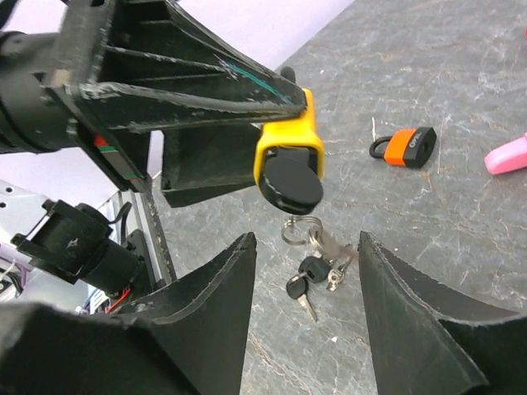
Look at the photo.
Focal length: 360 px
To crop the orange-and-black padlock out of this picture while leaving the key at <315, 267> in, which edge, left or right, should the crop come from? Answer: right
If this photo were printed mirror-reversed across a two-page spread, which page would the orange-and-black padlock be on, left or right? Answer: left
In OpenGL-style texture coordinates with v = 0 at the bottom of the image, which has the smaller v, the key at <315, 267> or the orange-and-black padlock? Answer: the key
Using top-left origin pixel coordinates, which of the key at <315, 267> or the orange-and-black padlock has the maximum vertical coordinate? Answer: the key
